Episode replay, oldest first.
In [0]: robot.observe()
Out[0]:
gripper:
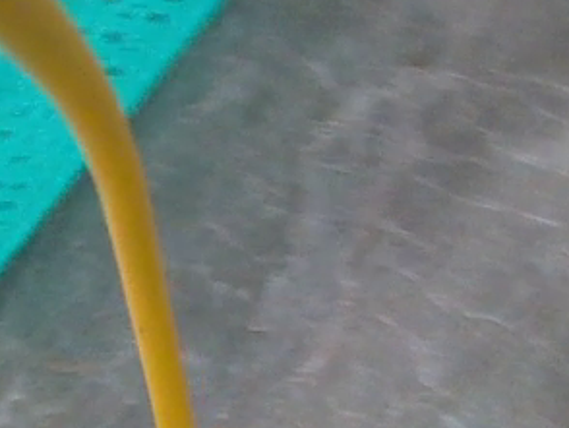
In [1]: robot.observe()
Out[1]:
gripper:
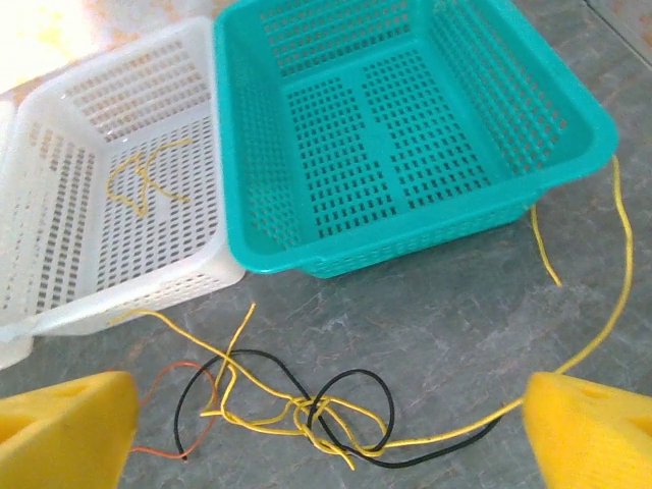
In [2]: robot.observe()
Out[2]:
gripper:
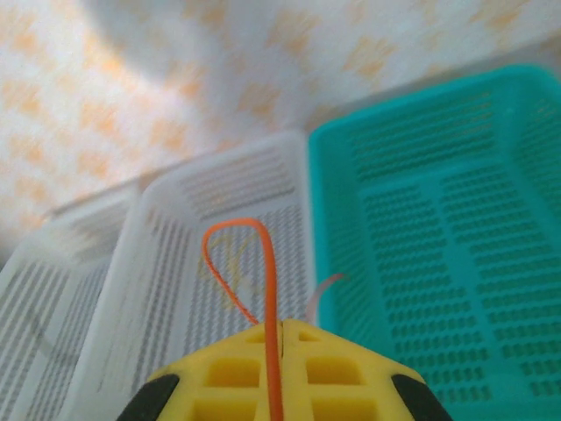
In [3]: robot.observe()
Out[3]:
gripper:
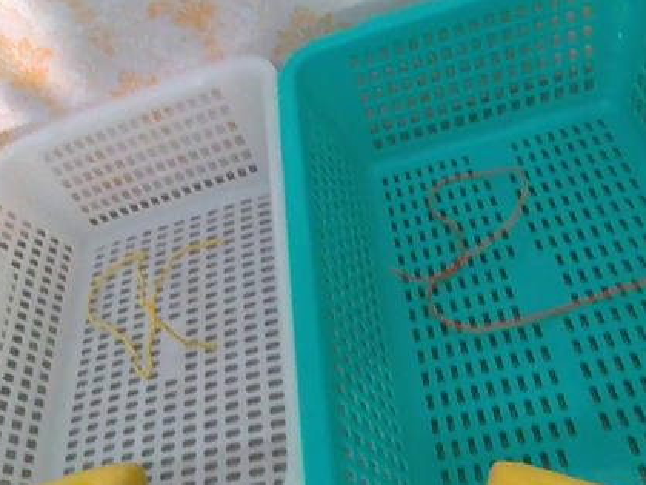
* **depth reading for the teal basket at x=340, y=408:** 28.1 cm
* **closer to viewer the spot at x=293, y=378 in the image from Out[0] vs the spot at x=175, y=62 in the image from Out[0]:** the spot at x=293, y=378 in the image from Out[0]
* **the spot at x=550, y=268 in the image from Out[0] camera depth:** 20.7 cm
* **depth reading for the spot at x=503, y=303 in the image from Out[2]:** 32.3 cm
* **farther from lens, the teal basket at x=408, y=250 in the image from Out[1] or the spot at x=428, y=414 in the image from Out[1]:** the teal basket at x=408, y=250 in the image from Out[1]
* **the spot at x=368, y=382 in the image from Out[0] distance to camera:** 22.7 cm
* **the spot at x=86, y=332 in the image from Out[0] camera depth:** 28.1 cm
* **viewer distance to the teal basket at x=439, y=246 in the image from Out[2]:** 38.5 cm
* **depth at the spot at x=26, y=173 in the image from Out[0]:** 24.9 cm
